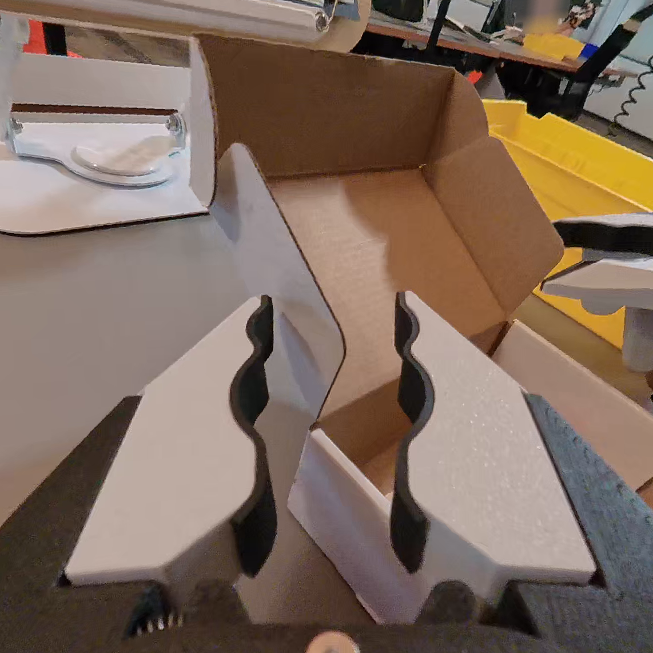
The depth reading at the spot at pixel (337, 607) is 170 millimetres.
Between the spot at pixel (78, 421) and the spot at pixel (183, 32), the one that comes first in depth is the spot at pixel (78, 421).
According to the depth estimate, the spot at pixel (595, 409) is 233 millimetres from the camera.
